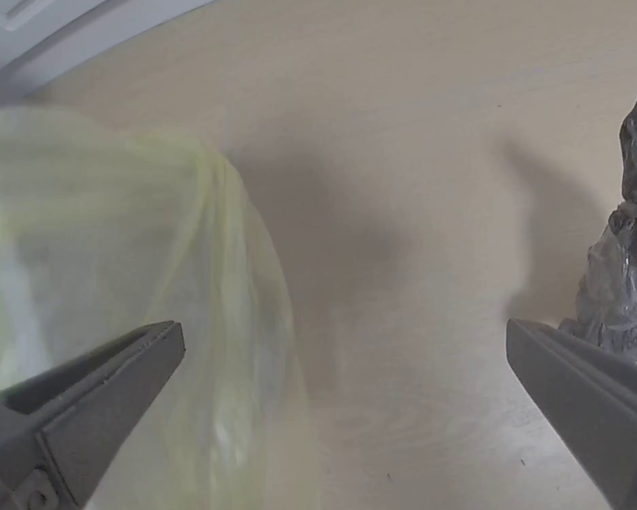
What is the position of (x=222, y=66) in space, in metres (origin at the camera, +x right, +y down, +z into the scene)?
(-0.123, -0.226, 0.384)

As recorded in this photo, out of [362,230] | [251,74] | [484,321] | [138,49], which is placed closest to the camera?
[484,321]

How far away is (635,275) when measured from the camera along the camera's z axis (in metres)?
0.151

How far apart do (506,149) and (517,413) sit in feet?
0.700

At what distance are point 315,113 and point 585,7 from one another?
322 millimetres

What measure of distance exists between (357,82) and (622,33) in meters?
0.292

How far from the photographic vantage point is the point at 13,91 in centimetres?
52.7

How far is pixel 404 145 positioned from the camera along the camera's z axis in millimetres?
301

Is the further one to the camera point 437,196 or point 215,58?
point 215,58

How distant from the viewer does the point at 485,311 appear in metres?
0.264

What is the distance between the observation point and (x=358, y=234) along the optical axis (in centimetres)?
30.5

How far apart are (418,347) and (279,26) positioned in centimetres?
38.1

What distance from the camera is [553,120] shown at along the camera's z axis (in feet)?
0.847

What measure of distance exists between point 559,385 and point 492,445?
0.221 m

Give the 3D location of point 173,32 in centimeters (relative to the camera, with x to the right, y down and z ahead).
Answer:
(-22.2, -31.3, 42.9)

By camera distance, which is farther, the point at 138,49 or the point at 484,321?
the point at 138,49

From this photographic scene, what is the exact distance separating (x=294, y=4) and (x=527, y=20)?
11.09 inches

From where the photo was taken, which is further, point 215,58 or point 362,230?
point 215,58

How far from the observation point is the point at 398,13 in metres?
0.319

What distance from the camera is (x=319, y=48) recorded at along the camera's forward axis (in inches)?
13.54

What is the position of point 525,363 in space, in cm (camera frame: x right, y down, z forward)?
(5.6, 3.3, 9.1)

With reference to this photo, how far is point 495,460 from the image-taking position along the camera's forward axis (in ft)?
0.804

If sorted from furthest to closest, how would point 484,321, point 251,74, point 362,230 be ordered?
point 251,74, point 362,230, point 484,321
